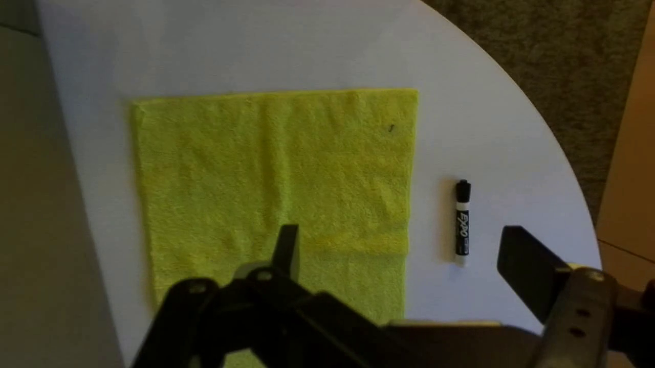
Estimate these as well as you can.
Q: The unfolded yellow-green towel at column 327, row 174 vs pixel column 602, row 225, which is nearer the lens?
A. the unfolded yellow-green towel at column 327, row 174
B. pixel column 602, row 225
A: A.
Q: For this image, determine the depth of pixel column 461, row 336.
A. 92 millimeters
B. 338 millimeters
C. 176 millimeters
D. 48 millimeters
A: A.
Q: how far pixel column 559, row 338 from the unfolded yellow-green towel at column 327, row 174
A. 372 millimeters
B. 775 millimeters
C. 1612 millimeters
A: A.
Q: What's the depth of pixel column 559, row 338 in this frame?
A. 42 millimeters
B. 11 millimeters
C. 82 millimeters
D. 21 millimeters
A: C.
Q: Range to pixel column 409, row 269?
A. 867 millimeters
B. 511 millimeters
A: B.
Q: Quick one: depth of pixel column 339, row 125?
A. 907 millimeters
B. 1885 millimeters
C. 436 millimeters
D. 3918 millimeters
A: C.
